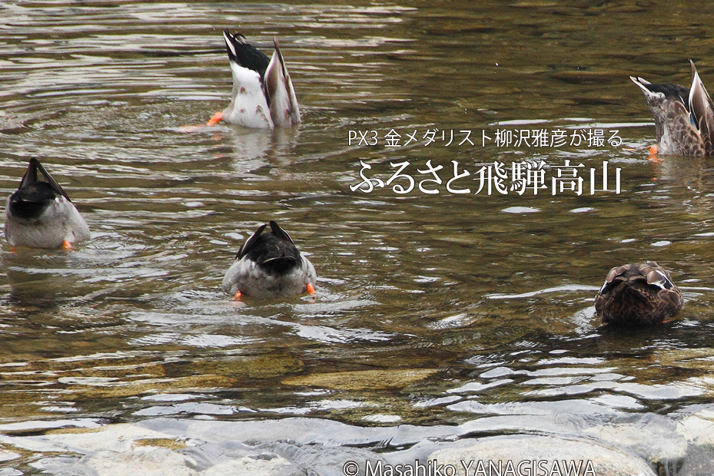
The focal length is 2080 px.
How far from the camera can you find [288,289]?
1333 centimetres

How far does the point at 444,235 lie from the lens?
1573cm

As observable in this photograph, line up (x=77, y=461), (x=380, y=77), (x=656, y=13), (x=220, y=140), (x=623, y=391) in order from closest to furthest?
(x=77, y=461) → (x=623, y=391) → (x=220, y=140) → (x=380, y=77) → (x=656, y=13)

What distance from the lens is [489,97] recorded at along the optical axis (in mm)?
24897

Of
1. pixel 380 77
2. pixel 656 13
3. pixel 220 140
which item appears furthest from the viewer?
pixel 656 13

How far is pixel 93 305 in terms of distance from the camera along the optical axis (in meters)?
12.7

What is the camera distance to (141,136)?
21.7 m

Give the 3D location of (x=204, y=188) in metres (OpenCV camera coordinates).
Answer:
(-1.34, -0.43, 18.21)

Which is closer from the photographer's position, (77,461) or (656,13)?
(77,461)

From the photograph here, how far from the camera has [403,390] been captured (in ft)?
30.9

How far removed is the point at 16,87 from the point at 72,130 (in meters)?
4.12

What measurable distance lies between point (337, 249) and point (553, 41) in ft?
55.9

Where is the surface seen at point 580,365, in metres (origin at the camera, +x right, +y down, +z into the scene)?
(1.09, 0.62, 10.12)

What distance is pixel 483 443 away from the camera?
26.8ft

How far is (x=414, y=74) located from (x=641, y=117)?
446 cm

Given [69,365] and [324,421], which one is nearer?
[324,421]

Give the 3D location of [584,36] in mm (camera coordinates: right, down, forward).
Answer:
(3547, -3145, 32449)

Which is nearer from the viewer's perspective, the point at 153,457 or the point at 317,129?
the point at 153,457

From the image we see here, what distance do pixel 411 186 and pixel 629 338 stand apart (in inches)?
295

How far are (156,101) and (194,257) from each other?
10.3 meters

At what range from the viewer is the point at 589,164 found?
1982cm

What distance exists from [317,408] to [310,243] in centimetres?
655

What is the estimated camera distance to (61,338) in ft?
37.8
